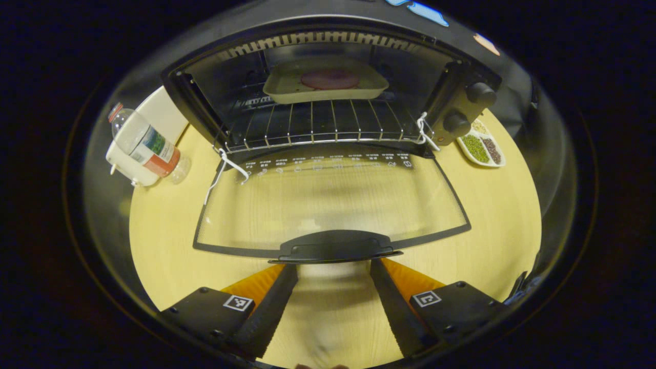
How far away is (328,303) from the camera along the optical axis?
0.13 m

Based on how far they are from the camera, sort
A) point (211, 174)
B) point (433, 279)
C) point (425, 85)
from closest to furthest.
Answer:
point (433, 279) < point (425, 85) < point (211, 174)

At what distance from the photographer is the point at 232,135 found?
6.59 inches

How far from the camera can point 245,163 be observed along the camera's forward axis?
201 mm

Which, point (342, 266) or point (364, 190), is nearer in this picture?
point (342, 266)

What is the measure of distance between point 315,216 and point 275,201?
0.166ft

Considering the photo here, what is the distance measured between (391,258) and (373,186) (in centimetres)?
9.5

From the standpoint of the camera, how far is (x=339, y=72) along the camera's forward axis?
0.19 m

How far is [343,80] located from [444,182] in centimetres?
21.3

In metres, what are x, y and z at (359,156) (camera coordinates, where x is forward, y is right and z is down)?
(0.202, 0.040, -0.046)

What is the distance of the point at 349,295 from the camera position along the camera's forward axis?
0.13 m

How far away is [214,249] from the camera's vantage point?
0.15 meters

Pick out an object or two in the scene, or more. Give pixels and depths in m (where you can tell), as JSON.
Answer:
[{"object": "shallow beige tray", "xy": [325, 84], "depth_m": 0.176}, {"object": "pale wood-grain table", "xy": [487, 216]}, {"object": "oven door", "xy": [331, 202], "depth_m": 0.178}]

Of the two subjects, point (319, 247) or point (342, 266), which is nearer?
point (319, 247)

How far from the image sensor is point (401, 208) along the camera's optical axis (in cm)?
17.3

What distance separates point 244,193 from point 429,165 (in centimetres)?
25.2

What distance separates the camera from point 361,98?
0.566ft

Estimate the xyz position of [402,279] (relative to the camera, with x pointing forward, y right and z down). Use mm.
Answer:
(91, 53, 74)
